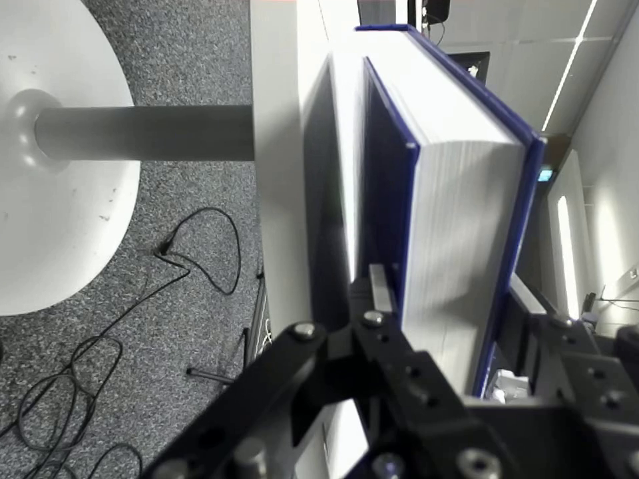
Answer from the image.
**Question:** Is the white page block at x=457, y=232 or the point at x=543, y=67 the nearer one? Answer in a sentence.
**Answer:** Between the white page block at x=457, y=232 and the point at x=543, y=67, the lens is nearest to the white page block at x=457, y=232.

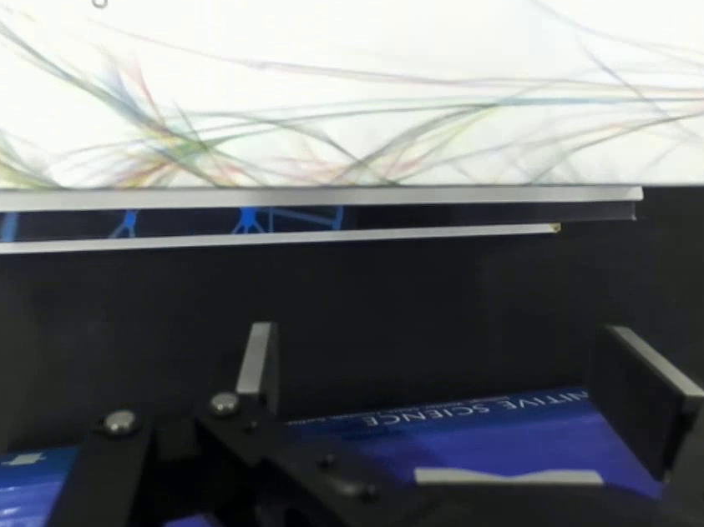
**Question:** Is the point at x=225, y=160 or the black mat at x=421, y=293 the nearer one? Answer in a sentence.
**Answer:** Between the point at x=225, y=160 and the black mat at x=421, y=293, the lens is nearest to the point at x=225, y=160.

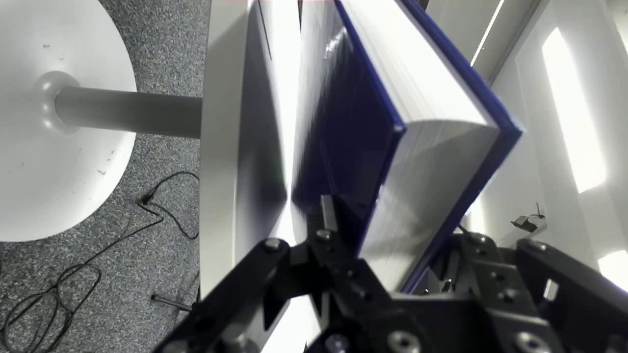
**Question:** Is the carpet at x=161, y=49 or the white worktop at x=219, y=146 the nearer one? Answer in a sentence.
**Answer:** Between the carpet at x=161, y=49 and the white worktop at x=219, y=146, the lens is nearest to the white worktop.

